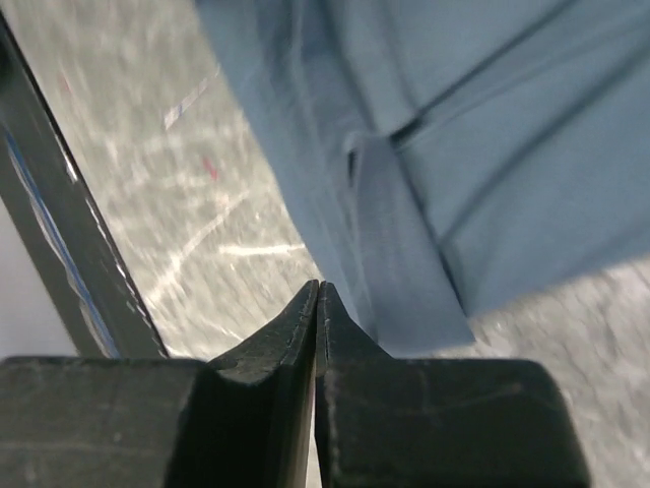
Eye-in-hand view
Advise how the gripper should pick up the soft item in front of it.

Pinch a raised fold gently

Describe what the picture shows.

A dark two-fingered gripper points towards a folded blue-grey cloth lying on a scuffed, mottled grey surface, with a dark-edged object at the left.

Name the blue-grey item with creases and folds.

A piece of fabric, possibly a garment

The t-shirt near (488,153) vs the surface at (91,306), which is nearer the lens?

The t-shirt near (488,153) is the nearer one.

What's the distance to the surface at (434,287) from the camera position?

Depth: 19.0 cm.

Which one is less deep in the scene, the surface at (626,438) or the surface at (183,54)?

The surface at (626,438).

